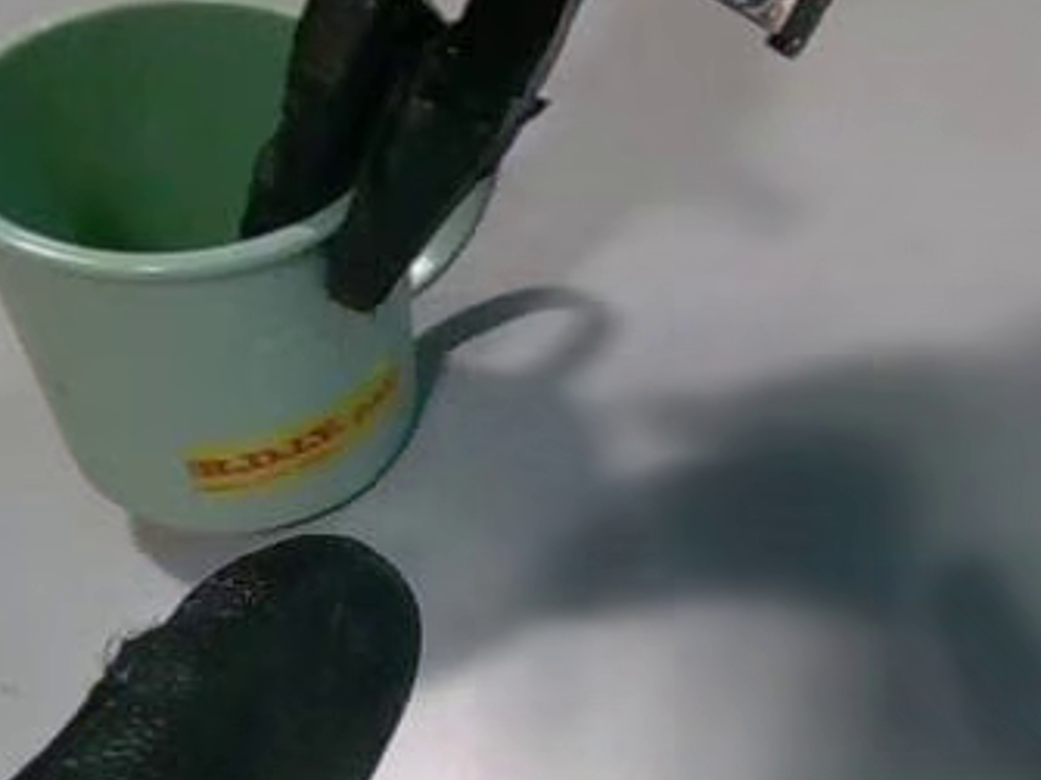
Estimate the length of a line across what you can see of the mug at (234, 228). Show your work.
Physical size ≈ 10.5 cm
Opposite edges: (121, 4), (365, 487)
Size in pixels = √((365 - 121)² + (487 - 4)²) = 541 px
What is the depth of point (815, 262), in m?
0.318
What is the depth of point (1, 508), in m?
0.295
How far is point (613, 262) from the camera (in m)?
0.326
